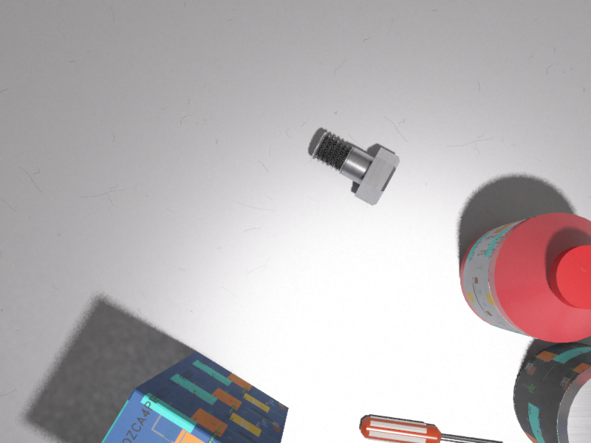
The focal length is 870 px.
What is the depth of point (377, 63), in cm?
58.0
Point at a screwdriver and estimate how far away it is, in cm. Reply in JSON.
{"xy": [405, 432], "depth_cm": 55.0}
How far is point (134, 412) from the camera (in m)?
0.375
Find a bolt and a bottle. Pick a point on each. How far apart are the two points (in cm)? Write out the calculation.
Bolt: pixel (359, 167), depth ~ 55.1 cm
Bottle: pixel (533, 277), depth ~ 43.5 cm
Offset in the image plane ~ 10.0 cm
Depth offset = 55.1 - 43.5 = 11.6 cm
Total distance = sqrt(offset in the image plane**2 + depth offset**2) = sqrt(10.0**2 + 11.6**2) = 15.3 cm
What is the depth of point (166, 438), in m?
0.374
